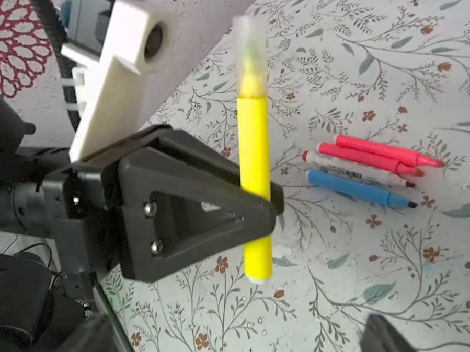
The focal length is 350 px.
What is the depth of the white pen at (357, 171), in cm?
38.4
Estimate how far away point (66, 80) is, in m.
0.197
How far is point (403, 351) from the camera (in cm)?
7.5
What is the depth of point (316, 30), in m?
0.599
